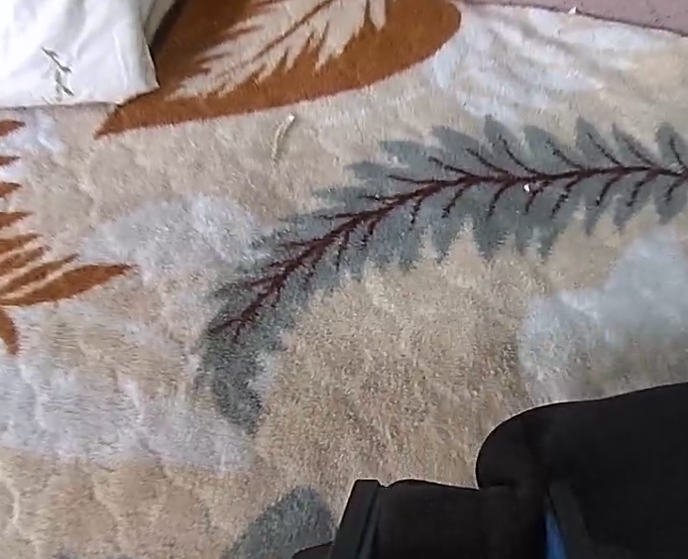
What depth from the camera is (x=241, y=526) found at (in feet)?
0.62

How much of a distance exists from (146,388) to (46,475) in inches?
2.02

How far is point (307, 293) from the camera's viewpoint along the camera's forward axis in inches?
8.72

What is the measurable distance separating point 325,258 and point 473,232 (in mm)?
57

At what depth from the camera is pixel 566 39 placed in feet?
0.90

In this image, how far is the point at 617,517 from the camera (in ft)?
0.37

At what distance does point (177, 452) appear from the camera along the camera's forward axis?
0.20 m

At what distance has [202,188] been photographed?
24.0 cm

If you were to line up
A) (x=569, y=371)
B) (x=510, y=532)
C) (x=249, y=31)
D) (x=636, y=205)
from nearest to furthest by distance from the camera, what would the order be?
(x=510, y=532), (x=569, y=371), (x=636, y=205), (x=249, y=31)

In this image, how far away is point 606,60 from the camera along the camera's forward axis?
0.27 metres

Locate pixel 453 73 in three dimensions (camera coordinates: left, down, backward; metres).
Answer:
(-0.047, -0.095, -0.265)

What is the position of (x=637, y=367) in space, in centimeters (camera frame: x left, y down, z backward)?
(-10.8, 3.2, -20.5)

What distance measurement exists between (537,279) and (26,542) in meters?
0.21

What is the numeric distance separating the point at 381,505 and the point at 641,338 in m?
0.15

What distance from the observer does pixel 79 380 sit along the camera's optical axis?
21.0cm

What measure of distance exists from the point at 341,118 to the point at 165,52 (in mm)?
93

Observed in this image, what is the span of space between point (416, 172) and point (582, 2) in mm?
143

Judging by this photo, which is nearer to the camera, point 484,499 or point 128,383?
point 484,499

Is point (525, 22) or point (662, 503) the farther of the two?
point (525, 22)

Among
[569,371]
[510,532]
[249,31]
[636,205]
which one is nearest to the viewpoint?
[510,532]

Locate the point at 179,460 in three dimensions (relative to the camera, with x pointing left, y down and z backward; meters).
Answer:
(0.058, 0.060, -0.197)

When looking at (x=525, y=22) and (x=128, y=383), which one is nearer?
(x=128, y=383)

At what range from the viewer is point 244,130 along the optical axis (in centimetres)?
25.2
